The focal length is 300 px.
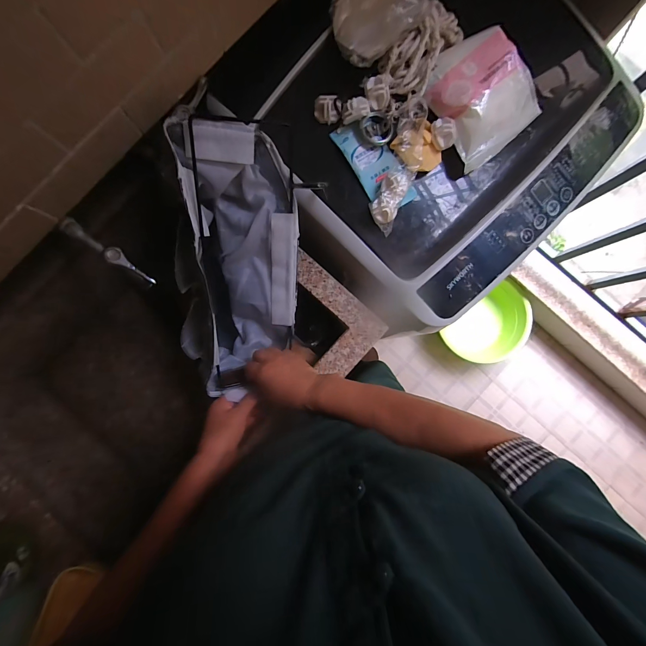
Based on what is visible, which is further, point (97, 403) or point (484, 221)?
point (97, 403)

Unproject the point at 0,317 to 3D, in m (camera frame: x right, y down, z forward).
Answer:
(-0.515, -0.008, 0.487)

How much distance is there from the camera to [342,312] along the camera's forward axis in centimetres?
48.5

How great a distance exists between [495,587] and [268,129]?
1.758ft

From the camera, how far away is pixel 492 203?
0.435 meters

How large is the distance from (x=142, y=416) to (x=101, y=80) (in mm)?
624

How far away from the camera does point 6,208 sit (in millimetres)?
331

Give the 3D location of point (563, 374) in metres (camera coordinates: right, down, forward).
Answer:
(0.987, 0.213, 1.253)

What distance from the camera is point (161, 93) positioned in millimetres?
379

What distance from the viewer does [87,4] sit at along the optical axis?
276mm

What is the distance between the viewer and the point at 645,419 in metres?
1.207

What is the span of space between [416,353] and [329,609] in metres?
1.154

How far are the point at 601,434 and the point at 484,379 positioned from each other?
0.522 metres

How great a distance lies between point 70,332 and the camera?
0.669m

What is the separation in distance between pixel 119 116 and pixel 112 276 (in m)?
0.390

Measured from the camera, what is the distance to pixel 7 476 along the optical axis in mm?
472

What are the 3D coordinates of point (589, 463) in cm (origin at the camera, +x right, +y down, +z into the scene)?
(106.0, 56.0, 121.4)

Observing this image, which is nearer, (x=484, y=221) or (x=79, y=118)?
(x=79, y=118)

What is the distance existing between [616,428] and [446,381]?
0.711 meters

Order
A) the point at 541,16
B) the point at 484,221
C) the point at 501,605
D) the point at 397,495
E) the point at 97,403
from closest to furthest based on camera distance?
the point at 501,605 < the point at 397,495 < the point at 484,221 < the point at 541,16 < the point at 97,403

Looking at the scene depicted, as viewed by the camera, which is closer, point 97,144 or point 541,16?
point 97,144

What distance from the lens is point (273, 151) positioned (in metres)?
0.394

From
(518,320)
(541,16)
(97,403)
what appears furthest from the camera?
(518,320)
